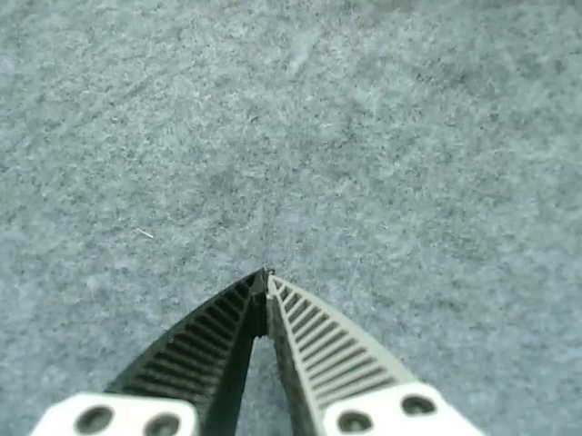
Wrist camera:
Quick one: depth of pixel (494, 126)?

13.7 cm

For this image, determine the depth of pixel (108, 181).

14.4 cm

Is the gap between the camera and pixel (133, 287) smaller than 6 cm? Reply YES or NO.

NO

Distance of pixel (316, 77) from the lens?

14.3 cm

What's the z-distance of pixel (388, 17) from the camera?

14.3 cm

